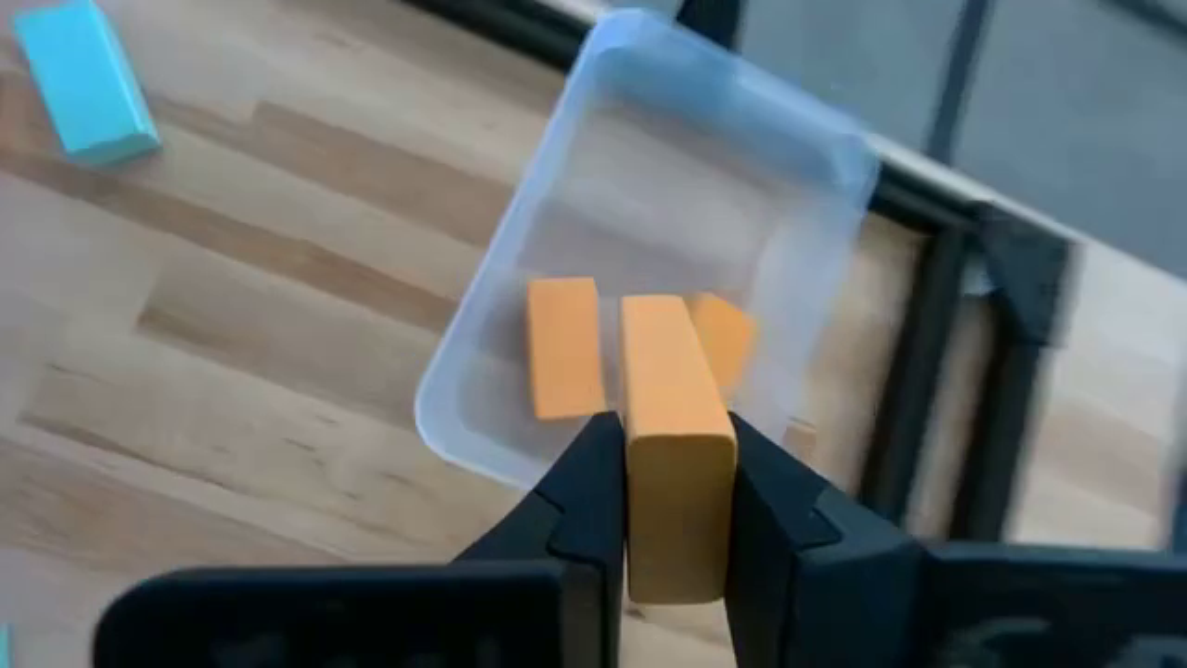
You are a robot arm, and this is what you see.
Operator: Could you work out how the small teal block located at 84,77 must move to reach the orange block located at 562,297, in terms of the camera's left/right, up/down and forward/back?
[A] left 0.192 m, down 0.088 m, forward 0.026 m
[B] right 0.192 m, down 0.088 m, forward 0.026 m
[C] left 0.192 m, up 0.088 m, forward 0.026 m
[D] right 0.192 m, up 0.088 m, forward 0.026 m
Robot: B
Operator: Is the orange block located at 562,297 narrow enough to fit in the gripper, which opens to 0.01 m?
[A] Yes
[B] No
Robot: B
